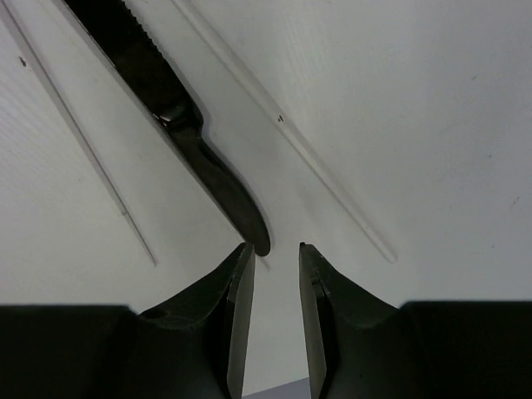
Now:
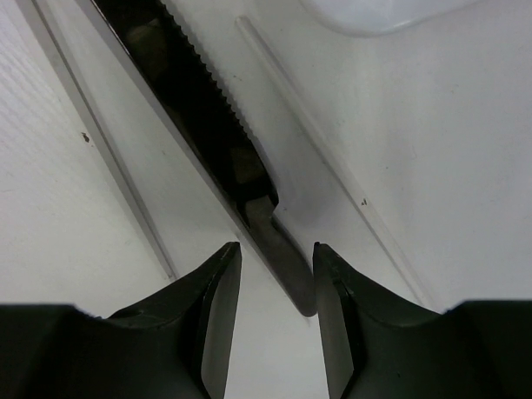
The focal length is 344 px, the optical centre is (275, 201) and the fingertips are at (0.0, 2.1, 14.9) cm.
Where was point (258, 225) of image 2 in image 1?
[188, 147]
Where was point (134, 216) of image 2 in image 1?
[80, 147]
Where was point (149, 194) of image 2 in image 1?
[90, 123]
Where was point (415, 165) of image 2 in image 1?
[319, 78]
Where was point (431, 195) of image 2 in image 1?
[342, 109]
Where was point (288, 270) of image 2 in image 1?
[228, 199]
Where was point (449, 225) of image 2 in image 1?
[369, 143]
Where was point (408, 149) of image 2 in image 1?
[307, 62]
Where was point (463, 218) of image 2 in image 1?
[380, 135]
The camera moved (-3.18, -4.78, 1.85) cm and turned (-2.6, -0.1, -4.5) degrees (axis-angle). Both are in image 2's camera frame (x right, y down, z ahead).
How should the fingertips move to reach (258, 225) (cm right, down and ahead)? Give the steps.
Match in image 1: (188, 147)
Lens distortion: small
Without the rotation = (188, 147) rotated by (2.6, 0.1, 4.5) degrees = (193, 124)
Parallax in y = 124 − 225 = -101 px
Pixels from centre = 124 − 201 = -77 px
Depth = (focal length × move down − pixels from centre × move ahead) ÷ parallax = (344 × (-4.78) − (-77) × 1.85) ÷ (-101) = (-1644.32 − (-142.45)) ÷ (-101) = -1501.87 ÷ (-101) = 14.9 cm
Right of the camera = (x − centre x) × depth ÷ focal length = (258 − 275) × 14.9 ÷ 344 = -0.7 cm
Down from the camera = (y − centre y) × depth ÷ focal length = (225 − 201) × 14.9 ÷ 344 = 1.0 cm
From the fingertips = (right, down, depth) − fingertips = (-0.7, 1.0, 14.9) − (0.0, 2.1, 14.9) = (-0.7, -1.1, 0.0) cm
Between the fingers? maybe
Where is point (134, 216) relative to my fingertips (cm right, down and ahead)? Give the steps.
Match in image 1: (80, 147)
Lens distortion: small
Without the rotation = (80, 147) rotated by (2.6, 0.1, 4.5) degrees = (84, 116)
Parallax in y = 116 − 216 = -100 px
Pixels from centre = 116 − 201 = -85 px
Depth = (focal length × move down − pixels from centre × move ahead) ÷ parallax = (344 × (-4.78) − (-85) × 1.85) ÷ (-100) = (-1644.32 − (-157.25)) ÷ (-100) = -1487.07 ÷ (-100) = 14.9 cm
Right of the camera = (x − centre x) × depth ÷ focal length = (134 − 275) × 14.9 ÷ 344 = -6.1 cm
Down from the camera = (y − centre y) × depth ÷ focal length = (216 − 201) × 14.9 ÷ 344 = 0.6 cm
From the fingertips = (right, down, depth) − fingertips = (-6.1, 0.6, 14.9) − (0.0, 2.1, 14.9) = (-6.1, -1.5, 0.0) cm
Between the fingers? no
